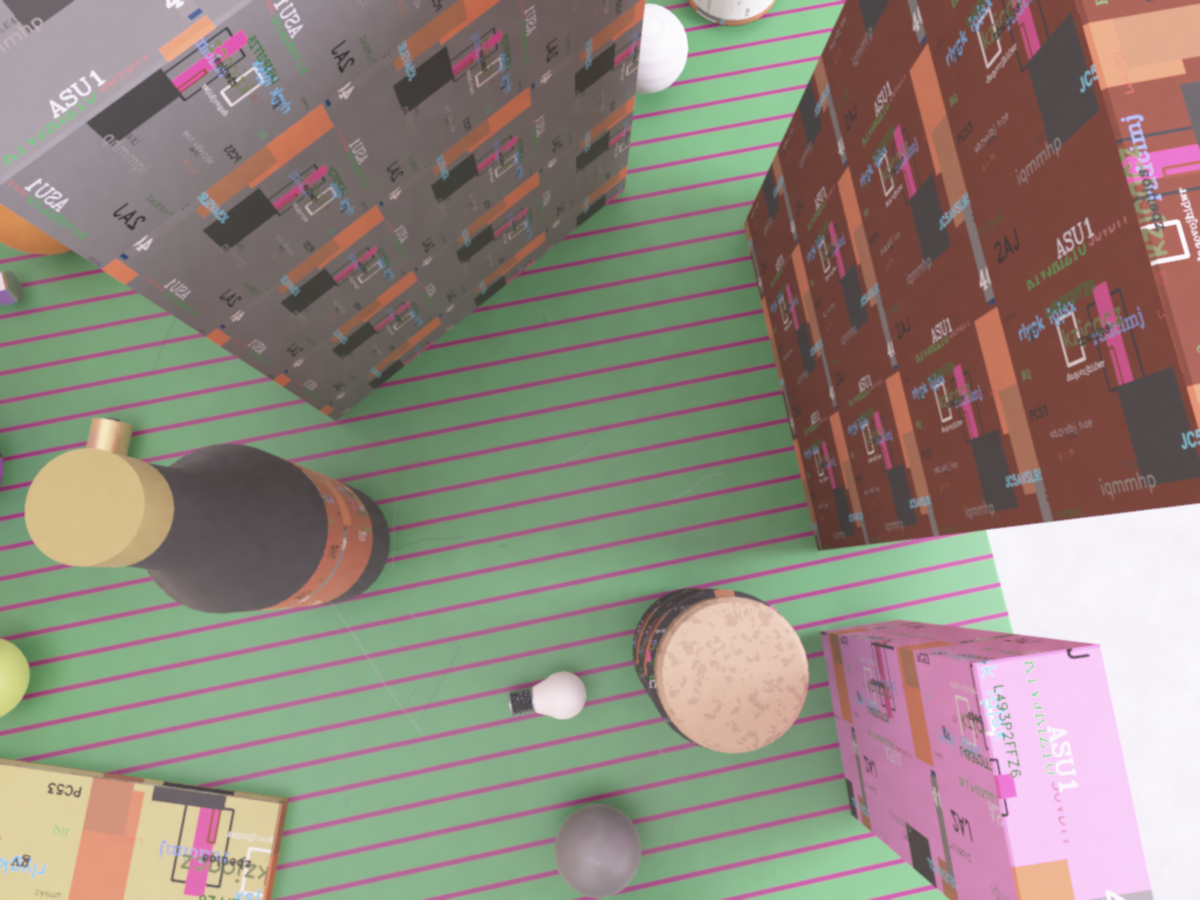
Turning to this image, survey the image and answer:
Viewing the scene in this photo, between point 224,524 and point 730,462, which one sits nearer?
point 224,524

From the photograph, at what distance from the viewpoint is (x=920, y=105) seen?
26.3 cm

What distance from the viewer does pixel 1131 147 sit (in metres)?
0.182

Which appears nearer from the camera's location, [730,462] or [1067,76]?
[1067,76]

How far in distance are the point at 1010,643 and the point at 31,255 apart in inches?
19.47

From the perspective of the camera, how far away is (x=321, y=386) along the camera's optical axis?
417 millimetres

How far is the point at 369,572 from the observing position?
435 mm

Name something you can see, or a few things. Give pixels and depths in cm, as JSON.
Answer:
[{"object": "ball", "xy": [597, 850], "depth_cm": 40.8}, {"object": "bulb", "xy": [551, 697], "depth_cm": 43.4}]

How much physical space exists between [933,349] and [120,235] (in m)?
0.231

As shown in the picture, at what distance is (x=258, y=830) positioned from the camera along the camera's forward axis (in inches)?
17.04

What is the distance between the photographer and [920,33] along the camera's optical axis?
25.4 centimetres

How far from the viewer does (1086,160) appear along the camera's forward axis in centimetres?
19.3

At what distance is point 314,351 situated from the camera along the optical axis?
0.380 meters

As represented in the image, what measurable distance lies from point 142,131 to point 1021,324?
8.45 inches

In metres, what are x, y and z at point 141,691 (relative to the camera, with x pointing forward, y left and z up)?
(0.451, 0.224, -0.118)

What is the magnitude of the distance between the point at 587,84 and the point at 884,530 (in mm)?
207

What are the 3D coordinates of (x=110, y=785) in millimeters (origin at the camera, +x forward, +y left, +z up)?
(434, 230, -158)

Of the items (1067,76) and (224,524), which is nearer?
(1067,76)
